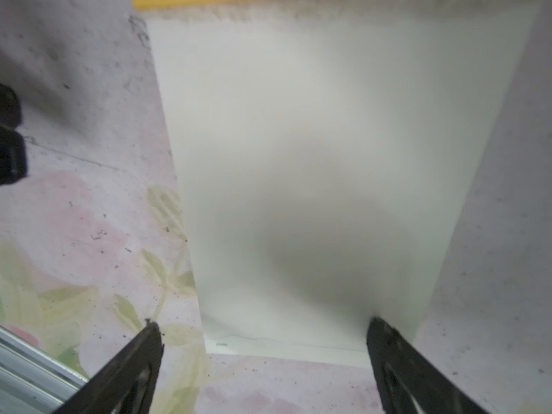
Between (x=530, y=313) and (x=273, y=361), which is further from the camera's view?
(x=273, y=361)

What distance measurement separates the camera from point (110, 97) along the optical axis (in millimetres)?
79

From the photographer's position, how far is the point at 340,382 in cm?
13.2

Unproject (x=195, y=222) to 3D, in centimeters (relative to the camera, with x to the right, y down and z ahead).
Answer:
(-3.4, 0.6, 9.6)

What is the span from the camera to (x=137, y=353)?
7.7 centimetres

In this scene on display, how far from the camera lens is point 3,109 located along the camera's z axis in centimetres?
7.8

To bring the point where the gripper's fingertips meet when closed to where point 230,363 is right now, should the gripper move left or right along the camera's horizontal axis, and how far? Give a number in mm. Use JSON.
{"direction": "left", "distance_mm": 21}

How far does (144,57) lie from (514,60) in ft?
0.360

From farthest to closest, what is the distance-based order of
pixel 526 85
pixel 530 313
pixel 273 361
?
pixel 273 361 → pixel 530 313 → pixel 526 85

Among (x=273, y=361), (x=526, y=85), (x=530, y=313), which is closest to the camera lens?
(x=526, y=85)

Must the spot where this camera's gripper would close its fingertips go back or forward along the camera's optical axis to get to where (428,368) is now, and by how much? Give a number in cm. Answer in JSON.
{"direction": "back", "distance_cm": 2.4}

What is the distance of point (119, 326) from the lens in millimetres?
132

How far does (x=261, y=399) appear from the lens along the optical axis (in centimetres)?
14.7

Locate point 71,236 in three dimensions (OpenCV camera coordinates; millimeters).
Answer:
(-100, 13, 107)

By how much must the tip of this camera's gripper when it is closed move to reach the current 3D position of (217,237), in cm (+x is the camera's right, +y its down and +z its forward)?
(-2.0, -3.7, 0.2)

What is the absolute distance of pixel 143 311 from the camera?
0.124 metres

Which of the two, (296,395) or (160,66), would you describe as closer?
(160,66)

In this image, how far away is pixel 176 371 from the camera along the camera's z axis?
14.4 cm

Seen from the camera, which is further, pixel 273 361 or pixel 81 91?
pixel 273 361

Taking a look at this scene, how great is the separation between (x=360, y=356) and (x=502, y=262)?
7.0cm

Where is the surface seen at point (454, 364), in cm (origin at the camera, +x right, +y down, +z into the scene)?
(8.5, 7.0, 11.8)

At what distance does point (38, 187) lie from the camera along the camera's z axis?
9.7 cm

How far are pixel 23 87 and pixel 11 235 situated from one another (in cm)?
7.6

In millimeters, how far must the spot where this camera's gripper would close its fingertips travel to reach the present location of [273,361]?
47

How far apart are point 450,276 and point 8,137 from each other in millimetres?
158

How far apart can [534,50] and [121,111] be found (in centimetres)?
12.7

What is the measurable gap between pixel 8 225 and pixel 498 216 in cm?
21.3
